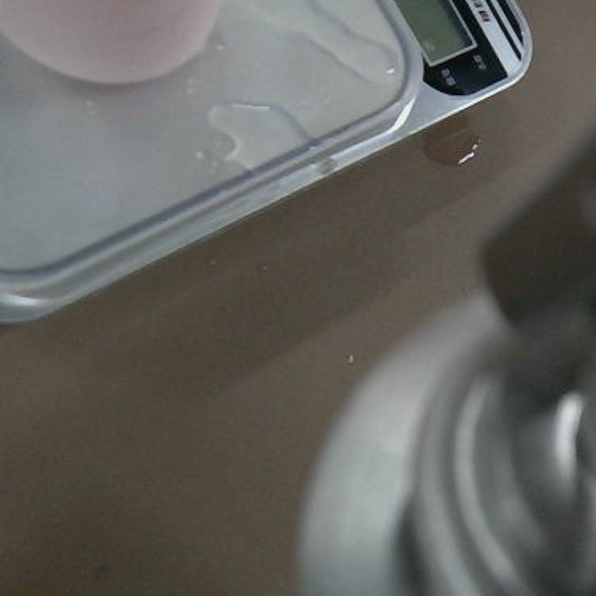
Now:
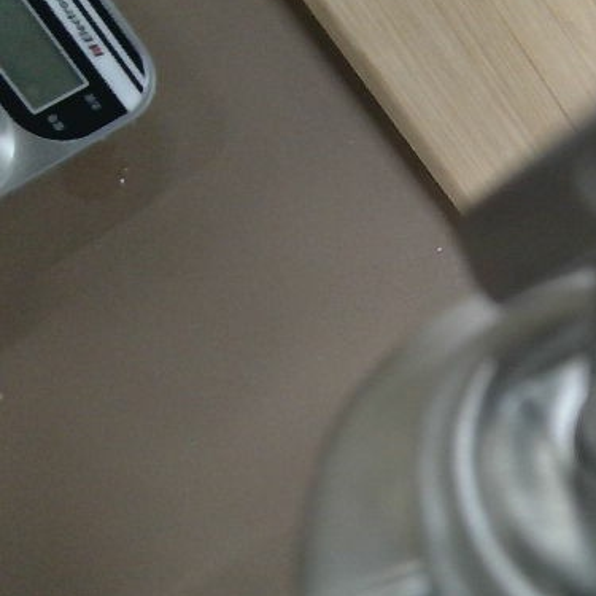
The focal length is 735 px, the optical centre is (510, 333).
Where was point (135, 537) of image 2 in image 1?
hidden
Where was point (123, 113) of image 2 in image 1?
[504, 77]
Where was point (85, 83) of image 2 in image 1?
[473, 44]
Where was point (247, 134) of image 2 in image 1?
[581, 120]
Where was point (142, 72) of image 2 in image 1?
[521, 41]
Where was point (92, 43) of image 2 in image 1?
[482, 9]
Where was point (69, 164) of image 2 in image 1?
[429, 130]
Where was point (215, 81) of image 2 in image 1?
[556, 68]
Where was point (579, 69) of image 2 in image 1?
out of view
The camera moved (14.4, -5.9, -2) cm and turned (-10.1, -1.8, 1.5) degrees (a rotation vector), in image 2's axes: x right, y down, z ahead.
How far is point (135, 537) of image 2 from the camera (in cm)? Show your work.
In image 1: hidden, so can't triangulate
Depth ~ 29.4 cm
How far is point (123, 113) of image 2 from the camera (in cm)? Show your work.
In image 1: (504, 77)
Lens distortion: small
Without the rotation = (504, 77) rotated by (10.1, 1.8, -1.5) degrees = (519, -80)
Shift in x = 519 - 123 = 396 px
Pixels from centre = 519 - 510 = 9 px
Depth = (focal length * move right - pixels from centre * move ahead) / shift = (735 * 14.4 - 9 * (-2)) / 396 = (10584 - (-18)) / 396 = 10602 / 396 = 26.8 cm
